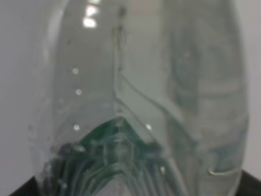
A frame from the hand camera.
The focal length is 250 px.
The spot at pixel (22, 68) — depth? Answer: 30.4 centimetres
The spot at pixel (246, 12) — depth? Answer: 24.5 centimetres
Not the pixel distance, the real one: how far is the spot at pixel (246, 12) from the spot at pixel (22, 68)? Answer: 25.6 centimetres
